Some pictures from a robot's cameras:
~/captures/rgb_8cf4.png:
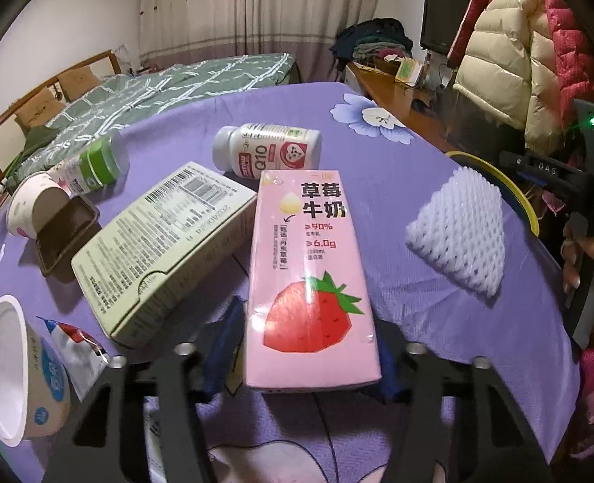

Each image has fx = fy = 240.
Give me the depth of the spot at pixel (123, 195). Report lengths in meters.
~0.187 m
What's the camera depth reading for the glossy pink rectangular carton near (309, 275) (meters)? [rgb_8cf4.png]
~0.100 m
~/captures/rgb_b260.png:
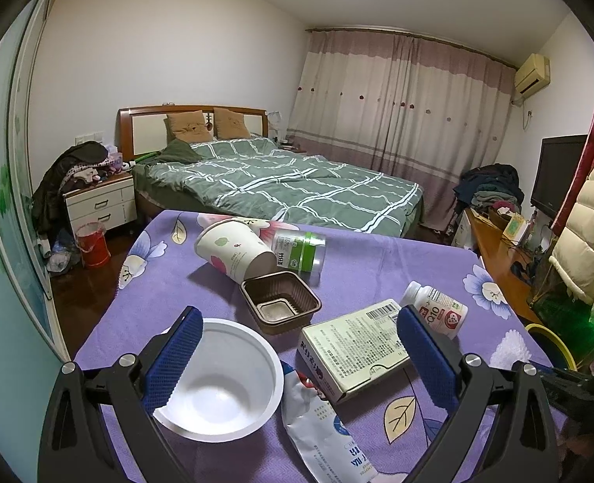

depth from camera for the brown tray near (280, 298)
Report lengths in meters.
~0.277 m
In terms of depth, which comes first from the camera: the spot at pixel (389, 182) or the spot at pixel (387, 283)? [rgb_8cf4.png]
the spot at pixel (387, 283)
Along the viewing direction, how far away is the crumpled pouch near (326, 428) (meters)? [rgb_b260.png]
~0.131 m
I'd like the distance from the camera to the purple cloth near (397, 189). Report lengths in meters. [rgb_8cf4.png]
~0.203 m
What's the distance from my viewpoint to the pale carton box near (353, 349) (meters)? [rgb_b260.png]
~0.186 m
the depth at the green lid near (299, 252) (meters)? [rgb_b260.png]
~0.312 m
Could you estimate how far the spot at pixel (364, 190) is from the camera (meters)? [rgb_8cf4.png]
~0.199 m
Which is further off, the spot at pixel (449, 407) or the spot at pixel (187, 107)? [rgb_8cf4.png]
the spot at pixel (187, 107)
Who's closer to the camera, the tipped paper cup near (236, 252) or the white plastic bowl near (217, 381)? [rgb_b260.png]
the white plastic bowl
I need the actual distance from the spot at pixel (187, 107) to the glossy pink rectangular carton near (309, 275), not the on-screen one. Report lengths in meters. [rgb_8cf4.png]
~0.295 m
